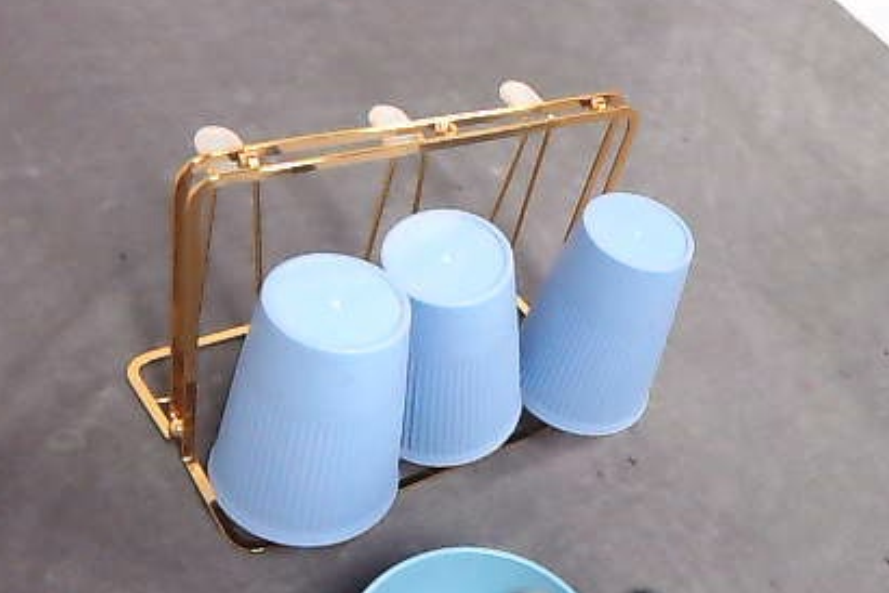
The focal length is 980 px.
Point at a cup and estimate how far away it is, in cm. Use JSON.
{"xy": [306, 453], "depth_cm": 39.0}
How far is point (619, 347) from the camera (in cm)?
48.5
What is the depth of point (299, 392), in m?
0.372
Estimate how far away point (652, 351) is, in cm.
50.2
